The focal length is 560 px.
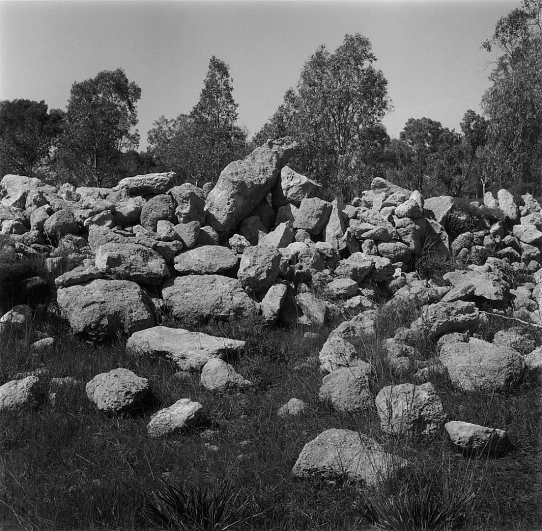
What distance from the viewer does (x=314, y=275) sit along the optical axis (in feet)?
32.2

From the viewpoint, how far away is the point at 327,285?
9602mm

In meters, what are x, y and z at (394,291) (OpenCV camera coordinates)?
(2.26, 0.48, 10.27)

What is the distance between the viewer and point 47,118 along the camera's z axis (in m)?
32.1

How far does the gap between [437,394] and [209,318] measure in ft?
13.8

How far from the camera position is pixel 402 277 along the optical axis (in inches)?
412

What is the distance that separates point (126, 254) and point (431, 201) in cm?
753

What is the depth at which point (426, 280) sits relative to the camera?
1040 centimetres

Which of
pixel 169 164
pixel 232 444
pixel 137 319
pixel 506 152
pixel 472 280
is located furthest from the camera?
pixel 169 164

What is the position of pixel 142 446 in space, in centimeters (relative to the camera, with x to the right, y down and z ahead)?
(-112, 158, 489)

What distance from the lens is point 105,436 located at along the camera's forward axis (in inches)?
205

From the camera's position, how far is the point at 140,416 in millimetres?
5660

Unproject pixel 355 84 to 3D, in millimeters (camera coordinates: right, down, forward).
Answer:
(3798, -8105, 25172)

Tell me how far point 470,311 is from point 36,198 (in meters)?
8.21

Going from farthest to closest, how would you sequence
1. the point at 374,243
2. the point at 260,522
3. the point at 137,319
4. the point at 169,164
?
the point at 169,164
the point at 374,243
the point at 137,319
the point at 260,522

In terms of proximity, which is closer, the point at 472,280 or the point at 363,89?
the point at 472,280

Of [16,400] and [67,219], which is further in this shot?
[67,219]

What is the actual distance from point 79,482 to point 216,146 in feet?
71.4

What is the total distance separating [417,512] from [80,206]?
29.6ft

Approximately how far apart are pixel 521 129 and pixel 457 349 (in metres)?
20.3

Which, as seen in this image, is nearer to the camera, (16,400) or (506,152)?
(16,400)

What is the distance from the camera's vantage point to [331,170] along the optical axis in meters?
25.8

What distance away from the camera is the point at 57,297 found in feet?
27.5
